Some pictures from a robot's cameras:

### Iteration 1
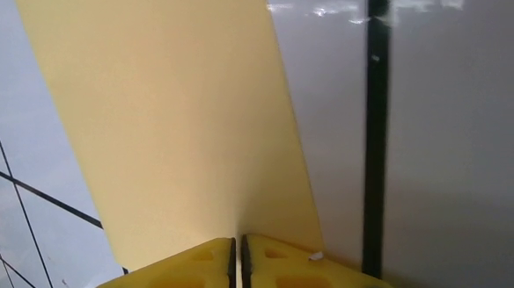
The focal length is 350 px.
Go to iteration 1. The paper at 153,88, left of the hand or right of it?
left

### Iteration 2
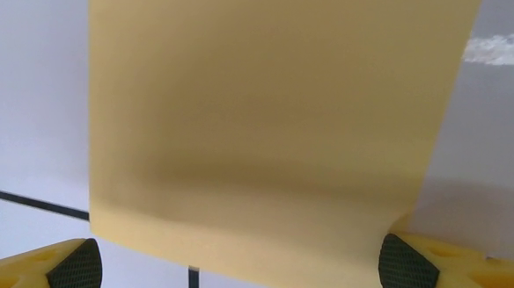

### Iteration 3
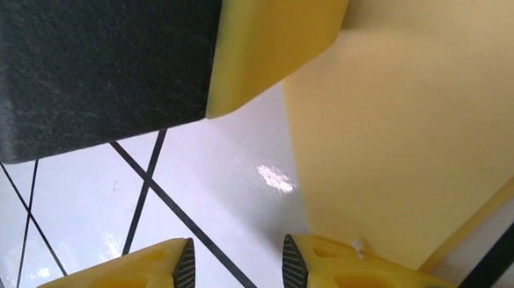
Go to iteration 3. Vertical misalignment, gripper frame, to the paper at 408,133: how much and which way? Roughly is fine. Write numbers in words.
up by four centimetres
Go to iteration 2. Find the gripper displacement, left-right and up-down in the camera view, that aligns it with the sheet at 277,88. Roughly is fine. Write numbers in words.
right by one centimetre, up by four centimetres
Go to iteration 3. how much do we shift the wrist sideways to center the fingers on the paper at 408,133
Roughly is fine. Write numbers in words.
right by four centimetres
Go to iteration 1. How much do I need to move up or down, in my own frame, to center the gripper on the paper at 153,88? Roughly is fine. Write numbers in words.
up by four centimetres
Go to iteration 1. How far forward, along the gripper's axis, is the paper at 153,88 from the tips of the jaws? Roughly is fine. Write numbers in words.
two centimetres
